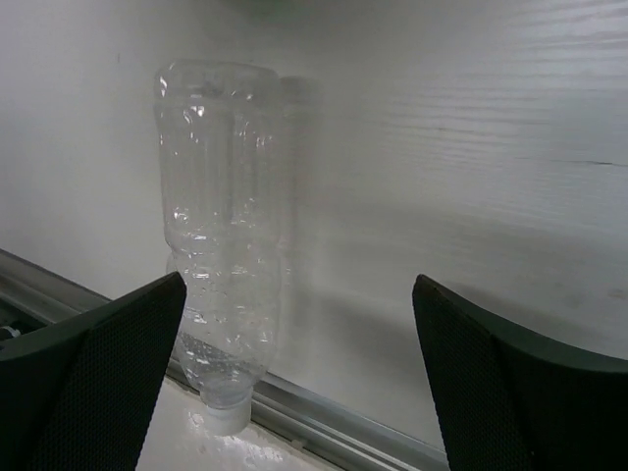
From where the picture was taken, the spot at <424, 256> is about 18.4 centimetres away.
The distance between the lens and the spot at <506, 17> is 14.6 centimetres.
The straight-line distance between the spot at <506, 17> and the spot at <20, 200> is 46.3 centimetres.
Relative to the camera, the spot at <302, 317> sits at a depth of 23.2 centimetres.
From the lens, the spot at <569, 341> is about 15.9 centimetres away.
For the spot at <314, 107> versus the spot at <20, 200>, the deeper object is the spot at <20, 200>.
